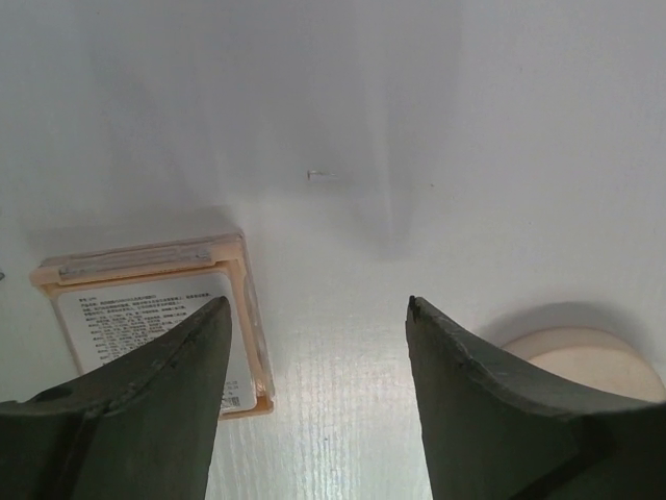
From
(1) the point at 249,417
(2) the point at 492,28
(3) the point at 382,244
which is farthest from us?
(1) the point at 249,417

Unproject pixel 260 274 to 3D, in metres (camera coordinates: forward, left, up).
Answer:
(0.155, 0.025, -0.008)

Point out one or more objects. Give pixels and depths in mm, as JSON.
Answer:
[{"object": "square peach-framed palette", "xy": [152, 313], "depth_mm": 154}, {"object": "round peach powder disc", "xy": [588, 358], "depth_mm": 178}]

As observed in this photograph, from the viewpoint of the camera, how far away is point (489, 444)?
0.074 m

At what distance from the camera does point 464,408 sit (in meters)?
0.087

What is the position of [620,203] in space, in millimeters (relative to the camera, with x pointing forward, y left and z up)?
(157, -100, 16)

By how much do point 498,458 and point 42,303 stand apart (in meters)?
0.152

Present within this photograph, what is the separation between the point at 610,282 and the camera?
0.169m

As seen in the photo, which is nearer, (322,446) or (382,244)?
(382,244)

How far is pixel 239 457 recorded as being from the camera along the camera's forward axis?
7.36 inches

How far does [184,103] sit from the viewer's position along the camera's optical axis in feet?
0.432

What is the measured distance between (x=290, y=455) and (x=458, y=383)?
12.3 cm

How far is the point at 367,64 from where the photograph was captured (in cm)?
13.2

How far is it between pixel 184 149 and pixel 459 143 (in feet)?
0.283

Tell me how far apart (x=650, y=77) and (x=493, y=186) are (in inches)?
2.24

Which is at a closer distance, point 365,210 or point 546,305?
point 365,210

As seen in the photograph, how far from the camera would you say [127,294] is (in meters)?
0.150

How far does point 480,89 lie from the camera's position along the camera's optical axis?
138 mm
